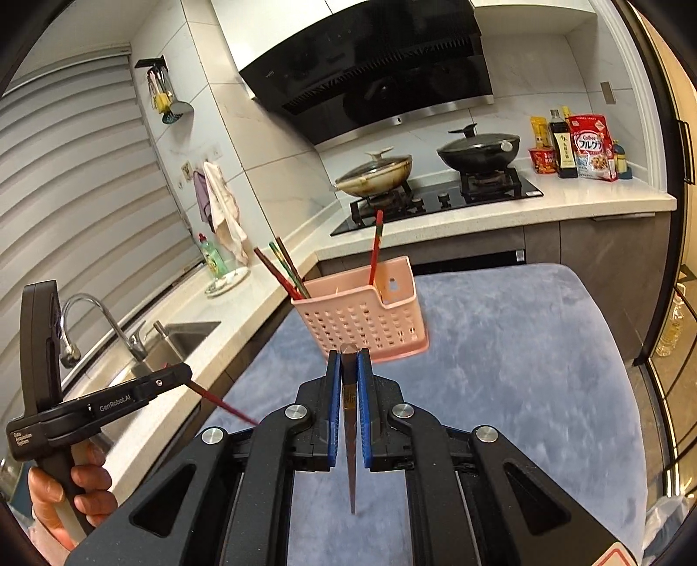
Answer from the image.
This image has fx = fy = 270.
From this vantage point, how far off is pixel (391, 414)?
7.5 centimeters
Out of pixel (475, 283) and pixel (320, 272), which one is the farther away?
Pixel (320, 272)
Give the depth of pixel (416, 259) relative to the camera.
81.1 centimeters
